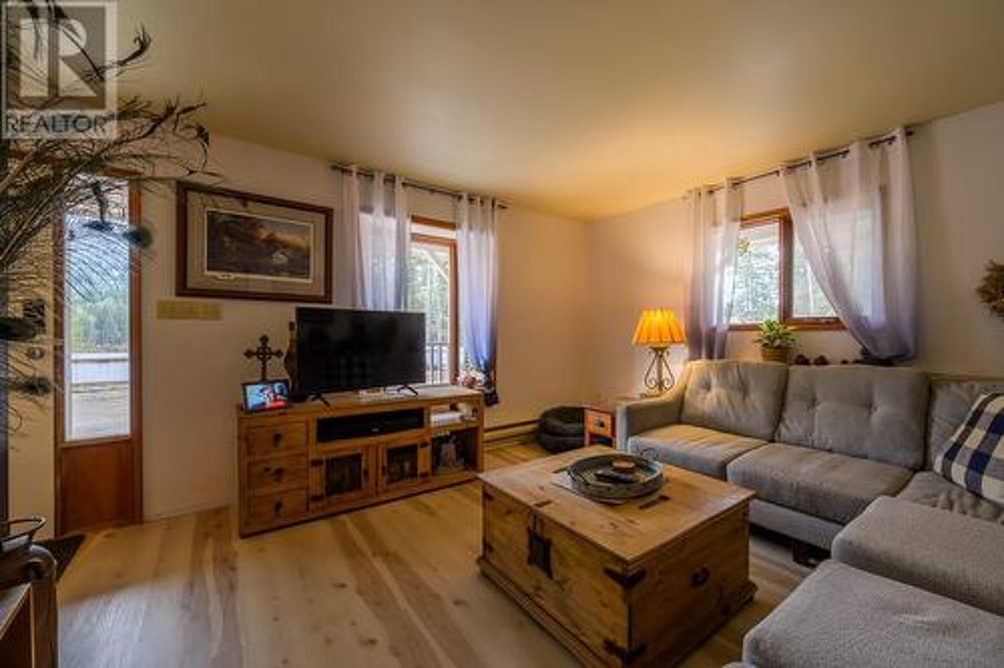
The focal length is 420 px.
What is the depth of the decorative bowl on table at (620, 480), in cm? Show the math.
Opposite edges: (566, 474), (663, 475)
True size ≈ 40.0 cm
Apparent size = √((663 − 566)² + (475 − 474)²) = 97 px
Depth = focal length × true size ÷ apparent size = 420 × 40.0 ÷ 97 = 173.2 cm
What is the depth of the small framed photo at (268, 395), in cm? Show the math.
Opposite edges: (242, 398), (288, 393)
True size ≈ 26.5 cm
Apparent size = √((288 − 242)² + (398 − 393)²) = 46 px
Depth = focal length × true size ÷ apparent size = 420 × 26.5 ÷ 46 = 242.0 cm
